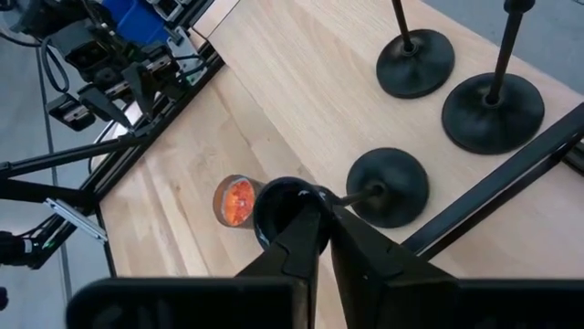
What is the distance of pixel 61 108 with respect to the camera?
39.9 centimetres

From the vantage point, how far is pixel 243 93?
58.6 centimetres

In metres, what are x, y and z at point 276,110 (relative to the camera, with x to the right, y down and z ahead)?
(-0.020, -0.065, 0.345)

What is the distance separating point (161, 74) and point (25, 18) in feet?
0.545

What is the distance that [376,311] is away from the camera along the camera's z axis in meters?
0.061

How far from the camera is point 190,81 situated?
0.644 meters

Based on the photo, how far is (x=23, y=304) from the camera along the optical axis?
2402 millimetres

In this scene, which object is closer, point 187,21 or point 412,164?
point 412,164

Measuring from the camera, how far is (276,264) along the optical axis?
6.3 cm

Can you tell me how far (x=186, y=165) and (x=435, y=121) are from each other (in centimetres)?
50.1

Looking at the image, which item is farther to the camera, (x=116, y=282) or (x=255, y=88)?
(x=255, y=88)

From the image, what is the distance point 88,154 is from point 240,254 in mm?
408

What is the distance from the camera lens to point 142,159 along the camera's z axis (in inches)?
27.29

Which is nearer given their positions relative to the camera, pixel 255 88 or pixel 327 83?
pixel 327 83

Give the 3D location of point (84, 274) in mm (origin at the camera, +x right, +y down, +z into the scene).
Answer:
(-1537, 798, 2136)

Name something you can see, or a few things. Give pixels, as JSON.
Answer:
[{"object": "cup", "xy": [284, 212]}]

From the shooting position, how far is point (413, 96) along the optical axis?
266 mm

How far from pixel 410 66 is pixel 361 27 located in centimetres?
8.7
